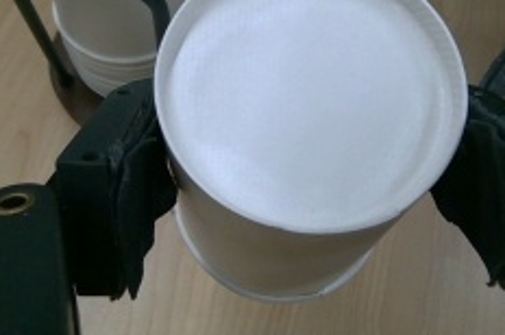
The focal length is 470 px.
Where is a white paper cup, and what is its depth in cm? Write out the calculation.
Location: (312, 90)
Endpoints: (176, 13), (404, 212)
Size in pixels = sqrt((404 - 176)^2 + (212 - 13)^2) = 303 px
Real size: about 5.3 cm
Depth = focal length * real size / size in pixels = 470 * 5.3 / 303 = 8.2 cm
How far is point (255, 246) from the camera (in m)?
0.084
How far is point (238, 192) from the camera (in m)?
0.077
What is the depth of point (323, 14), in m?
0.091
